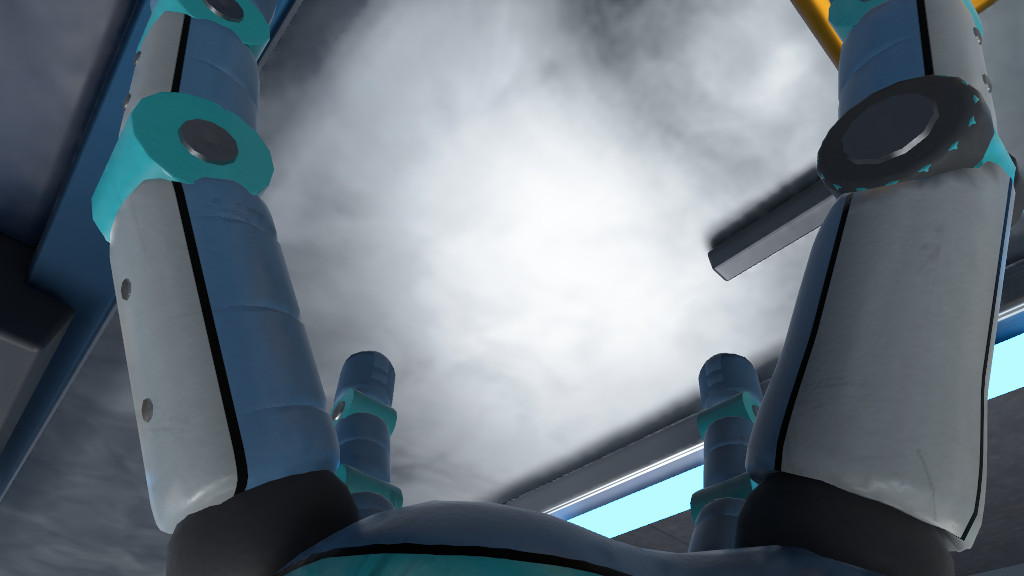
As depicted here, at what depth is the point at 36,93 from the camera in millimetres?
173

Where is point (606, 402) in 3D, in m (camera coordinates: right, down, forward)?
(0.061, 0.074, 0.352)

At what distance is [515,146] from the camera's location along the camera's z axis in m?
0.230

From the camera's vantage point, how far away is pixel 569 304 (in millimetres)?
293

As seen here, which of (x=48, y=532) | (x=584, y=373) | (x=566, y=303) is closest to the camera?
(x=566, y=303)

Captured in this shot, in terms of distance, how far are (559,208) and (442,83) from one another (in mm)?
75

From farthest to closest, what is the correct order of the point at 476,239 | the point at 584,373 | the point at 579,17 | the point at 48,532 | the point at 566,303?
1. the point at 48,532
2. the point at 584,373
3. the point at 566,303
4. the point at 476,239
5. the point at 579,17

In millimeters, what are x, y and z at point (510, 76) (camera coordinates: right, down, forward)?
(-1, -81, 210)

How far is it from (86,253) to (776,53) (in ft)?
0.850

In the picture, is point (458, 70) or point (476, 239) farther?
point (476, 239)

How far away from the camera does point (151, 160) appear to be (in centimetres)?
5.4

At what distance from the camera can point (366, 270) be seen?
28.1 centimetres

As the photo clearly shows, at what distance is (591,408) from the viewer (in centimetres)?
35.8

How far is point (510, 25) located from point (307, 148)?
0.101 m

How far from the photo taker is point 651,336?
1.011 ft

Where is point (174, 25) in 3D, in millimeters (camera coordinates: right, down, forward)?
(-42, -33, 69)

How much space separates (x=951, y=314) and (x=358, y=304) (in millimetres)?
280

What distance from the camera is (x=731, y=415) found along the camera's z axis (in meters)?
0.135

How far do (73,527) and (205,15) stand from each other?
639 millimetres

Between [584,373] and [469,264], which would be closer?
[469,264]

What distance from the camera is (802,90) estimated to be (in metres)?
0.210

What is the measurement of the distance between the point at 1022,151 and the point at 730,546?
0.235m

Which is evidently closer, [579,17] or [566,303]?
[579,17]
